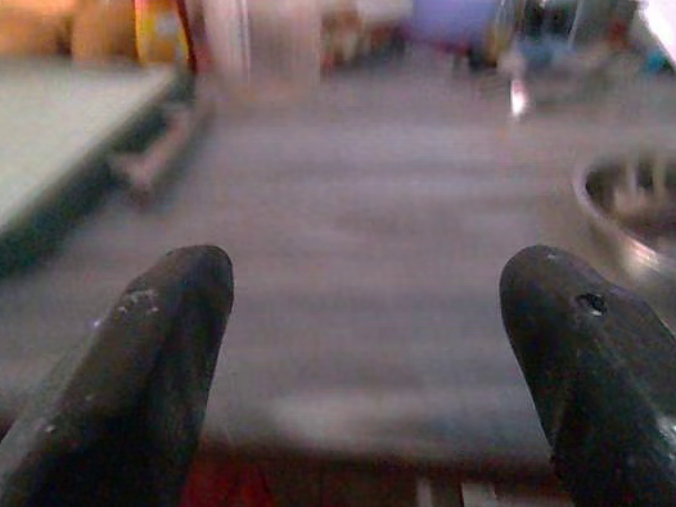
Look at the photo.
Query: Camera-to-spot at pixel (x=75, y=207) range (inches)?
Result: 9.5
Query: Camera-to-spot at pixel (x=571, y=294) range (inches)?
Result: 3.1
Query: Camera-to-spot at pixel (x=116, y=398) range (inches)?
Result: 2.3
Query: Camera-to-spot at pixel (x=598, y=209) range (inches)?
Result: 8.9
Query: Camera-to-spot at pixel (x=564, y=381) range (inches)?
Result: 2.9
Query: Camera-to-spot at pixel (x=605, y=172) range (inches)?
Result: 10.1
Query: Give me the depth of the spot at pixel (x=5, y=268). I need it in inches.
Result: 8.1
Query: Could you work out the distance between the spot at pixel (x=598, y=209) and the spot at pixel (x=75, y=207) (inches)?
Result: 9.3
